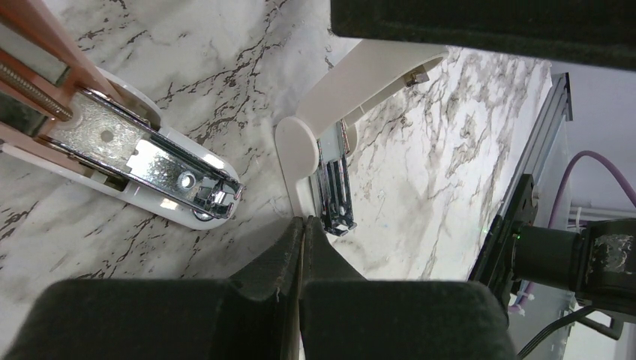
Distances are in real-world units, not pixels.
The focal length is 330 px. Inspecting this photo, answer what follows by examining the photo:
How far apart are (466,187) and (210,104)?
244 millimetres

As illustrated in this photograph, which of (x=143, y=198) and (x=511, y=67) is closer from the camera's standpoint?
(x=143, y=198)

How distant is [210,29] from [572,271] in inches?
14.71

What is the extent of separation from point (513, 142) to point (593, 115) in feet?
0.875

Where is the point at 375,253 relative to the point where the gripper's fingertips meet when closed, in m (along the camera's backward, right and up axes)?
(-0.054, 0.041, -0.025)

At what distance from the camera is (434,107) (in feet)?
0.792

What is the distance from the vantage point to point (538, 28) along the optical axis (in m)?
0.061

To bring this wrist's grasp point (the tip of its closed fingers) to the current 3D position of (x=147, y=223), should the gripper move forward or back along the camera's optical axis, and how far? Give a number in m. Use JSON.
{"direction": "back", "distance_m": 0.039}

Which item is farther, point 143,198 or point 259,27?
point 259,27

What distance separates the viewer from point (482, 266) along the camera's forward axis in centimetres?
33.1

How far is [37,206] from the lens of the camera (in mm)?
90

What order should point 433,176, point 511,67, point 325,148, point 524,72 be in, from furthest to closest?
point 524,72 → point 511,67 → point 433,176 → point 325,148

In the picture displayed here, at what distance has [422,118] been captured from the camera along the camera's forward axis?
0.230 metres

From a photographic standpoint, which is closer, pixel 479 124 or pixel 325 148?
pixel 325 148

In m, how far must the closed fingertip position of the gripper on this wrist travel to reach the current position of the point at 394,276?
0.102

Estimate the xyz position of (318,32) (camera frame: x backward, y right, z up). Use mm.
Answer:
(-157, -1, 73)

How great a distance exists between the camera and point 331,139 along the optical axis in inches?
5.22

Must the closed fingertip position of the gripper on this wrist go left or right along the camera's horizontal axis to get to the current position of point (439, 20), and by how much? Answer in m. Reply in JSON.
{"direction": "right", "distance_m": 0.032}

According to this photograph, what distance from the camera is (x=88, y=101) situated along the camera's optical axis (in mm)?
79

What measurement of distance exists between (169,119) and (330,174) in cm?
6.6

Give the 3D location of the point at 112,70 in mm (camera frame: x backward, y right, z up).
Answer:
(-100, -65, 35)

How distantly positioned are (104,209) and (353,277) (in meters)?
0.081

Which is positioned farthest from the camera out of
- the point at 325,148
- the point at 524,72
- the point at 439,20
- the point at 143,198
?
the point at 524,72

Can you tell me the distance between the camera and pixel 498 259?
34.2 centimetres

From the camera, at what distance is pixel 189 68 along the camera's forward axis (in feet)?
0.381

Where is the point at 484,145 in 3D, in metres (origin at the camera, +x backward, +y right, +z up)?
(-0.314, 0.159, 0.038)

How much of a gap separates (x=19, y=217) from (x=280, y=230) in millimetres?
91
